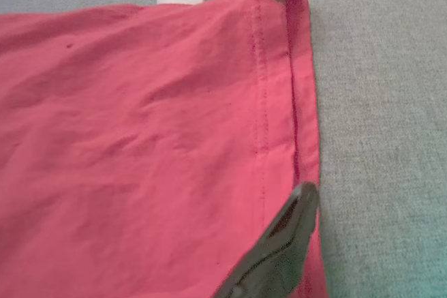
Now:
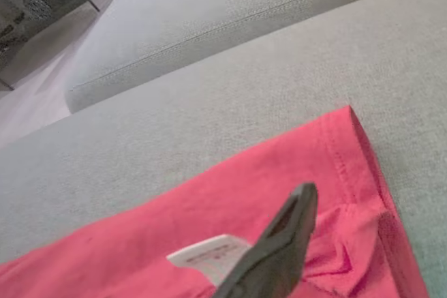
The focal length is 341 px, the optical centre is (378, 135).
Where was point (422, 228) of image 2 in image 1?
[325, 135]
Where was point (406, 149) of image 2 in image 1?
[327, 61]
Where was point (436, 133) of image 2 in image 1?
[363, 53]
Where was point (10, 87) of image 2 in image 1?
out of view
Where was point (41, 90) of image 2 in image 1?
out of view
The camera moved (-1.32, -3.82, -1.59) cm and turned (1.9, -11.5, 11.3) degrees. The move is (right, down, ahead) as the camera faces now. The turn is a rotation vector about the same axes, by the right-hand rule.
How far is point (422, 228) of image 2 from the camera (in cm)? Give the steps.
Same point in image 1: (325, 135)
Lens distortion: small
With the camera's turn undone = (325, 135) rotated by (-1.9, 11.5, -11.3) degrees = (396, 150)
Parallax in y = 150 − 228 = -78 px
Pixels from centre = 150 − 135 = 15 px
Depth = (focal length × move down − pixels from centre × move ahead) ÷ parallax = (341 × (-3.82) − 15 × (-1.59)) ÷ (-78) = (-1302.62 − (-23.85)) ÷ (-78) = -1278.77 ÷ (-78) = 16.4 cm
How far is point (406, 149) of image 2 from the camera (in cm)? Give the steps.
Same point in image 1: (327, 61)
Lens distortion: small
With the camera's turn undone = (327, 61) rotated by (-1.9, 11.5, -11.3) degrees = (383, 78)
Parallax in y = 78 − 149 = -71 px
Pixels from centre = 78 − 135 = -57 px
Depth = (focal length × move down − pixels from centre × move ahead) ÷ parallax = (341 × (-3.82) − (-57) × (-1.59)) ÷ (-71) = (-1302.62 − 90.63) ÷ (-71) = -1393.25 ÷ (-71) = 19.6 cm
